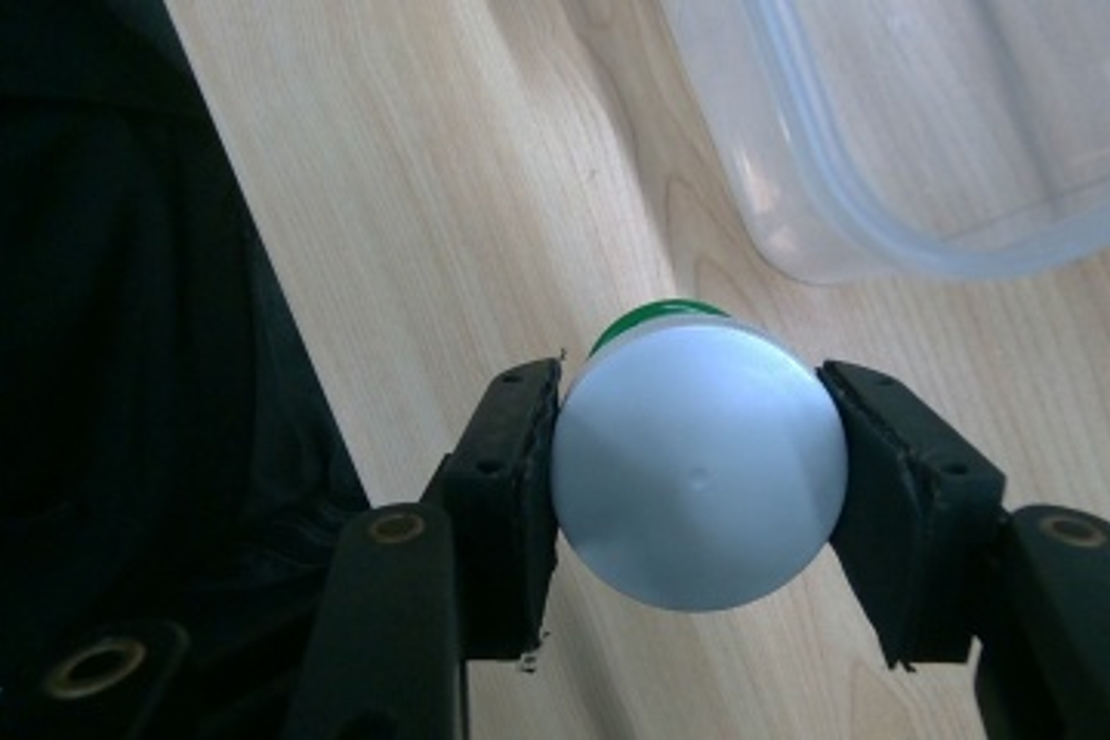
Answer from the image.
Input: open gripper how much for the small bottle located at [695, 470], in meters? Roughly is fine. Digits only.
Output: 0.04
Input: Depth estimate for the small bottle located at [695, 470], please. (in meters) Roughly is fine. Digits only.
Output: 0.09
